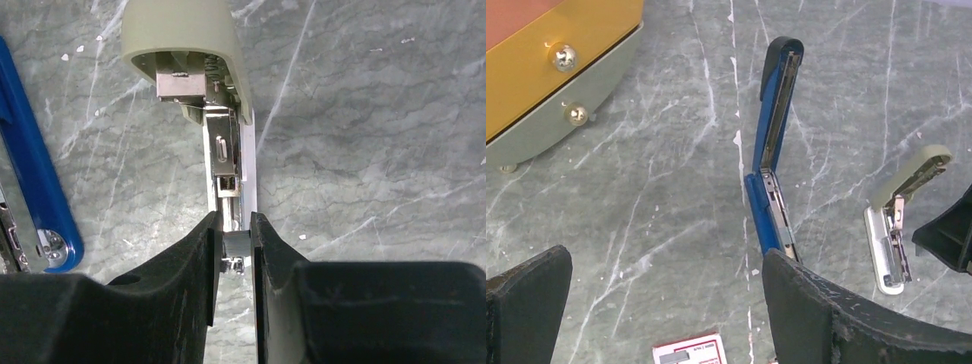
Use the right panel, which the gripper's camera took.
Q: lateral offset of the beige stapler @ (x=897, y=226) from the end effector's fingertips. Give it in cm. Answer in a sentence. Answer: The horizontal offset in the image from the tool tip to the beige stapler @ (x=897, y=226) is 24.8 centimetres right.
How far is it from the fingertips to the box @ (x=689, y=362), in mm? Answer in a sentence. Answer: From the fingertips, the distance to the box @ (x=689, y=362) comes to 245 millimetres.
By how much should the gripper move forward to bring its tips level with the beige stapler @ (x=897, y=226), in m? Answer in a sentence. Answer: In the pointing direction, the distance still to close between the jaws and the beige stapler @ (x=897, y=226) is 0.173 metres.
